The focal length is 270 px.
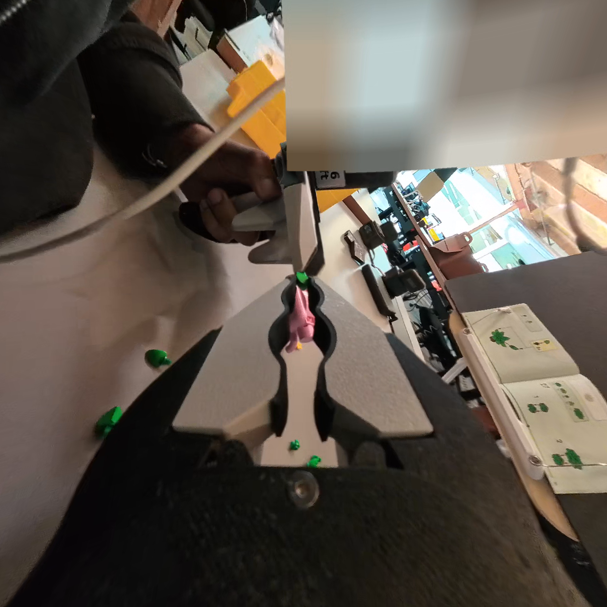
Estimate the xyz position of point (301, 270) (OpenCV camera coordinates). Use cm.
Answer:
(-0.1, -1.9, 15.6)

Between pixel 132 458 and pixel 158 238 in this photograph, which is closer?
pixel 132 458

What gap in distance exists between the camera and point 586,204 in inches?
181.33

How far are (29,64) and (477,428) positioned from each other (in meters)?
0.214

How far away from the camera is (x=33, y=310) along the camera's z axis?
0.144 meters

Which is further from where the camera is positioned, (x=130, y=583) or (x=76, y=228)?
(x=76, y=228)

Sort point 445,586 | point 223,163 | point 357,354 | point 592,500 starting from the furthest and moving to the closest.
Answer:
point 592,500 → point 223,163 → point 357,354 → point 445,586

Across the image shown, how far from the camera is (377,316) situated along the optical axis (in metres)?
0.587

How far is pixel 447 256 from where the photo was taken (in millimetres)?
2303

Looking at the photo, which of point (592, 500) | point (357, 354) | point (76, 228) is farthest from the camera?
point (592, 500)

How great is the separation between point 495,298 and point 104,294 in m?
0.571

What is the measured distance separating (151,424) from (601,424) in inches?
19.40

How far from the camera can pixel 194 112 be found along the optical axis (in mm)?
233

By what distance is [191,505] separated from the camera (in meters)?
0.048

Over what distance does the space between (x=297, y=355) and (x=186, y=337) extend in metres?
0.131

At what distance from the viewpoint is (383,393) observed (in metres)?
0.073

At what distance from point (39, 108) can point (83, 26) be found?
5.0cm

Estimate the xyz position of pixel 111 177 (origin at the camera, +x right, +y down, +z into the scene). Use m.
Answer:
(-0.160, -0.105, 0.224)

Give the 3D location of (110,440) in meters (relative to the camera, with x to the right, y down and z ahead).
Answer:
(-0.044, 0.031, 0.061)

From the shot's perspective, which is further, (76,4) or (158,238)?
(158,238)

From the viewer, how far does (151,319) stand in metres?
0.192

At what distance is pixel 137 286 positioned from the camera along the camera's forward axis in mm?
195

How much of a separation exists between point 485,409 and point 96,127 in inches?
38.57
